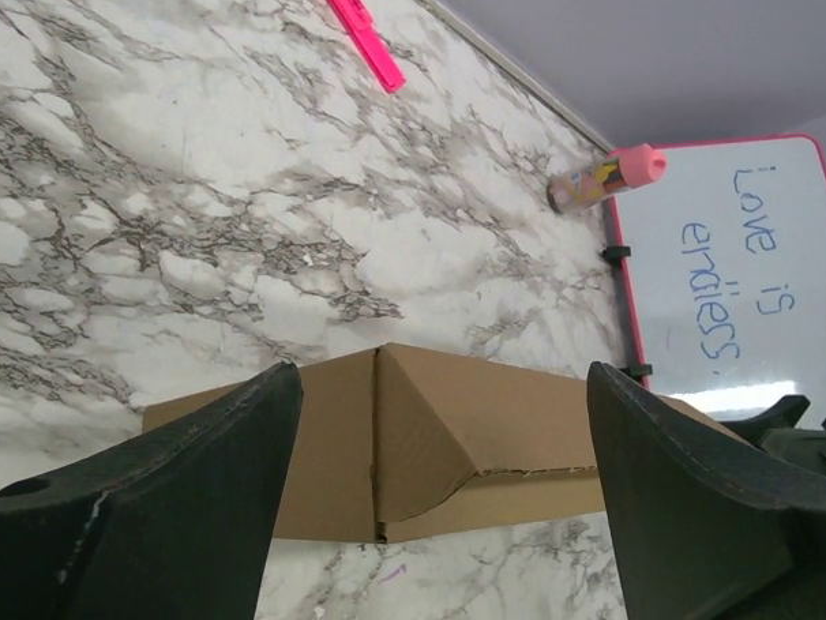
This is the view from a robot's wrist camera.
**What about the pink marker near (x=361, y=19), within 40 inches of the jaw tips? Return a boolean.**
True

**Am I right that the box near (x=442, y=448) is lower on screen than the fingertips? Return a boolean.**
True

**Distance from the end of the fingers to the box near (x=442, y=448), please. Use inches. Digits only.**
1.1

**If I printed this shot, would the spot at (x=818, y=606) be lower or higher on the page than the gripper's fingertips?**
Lower

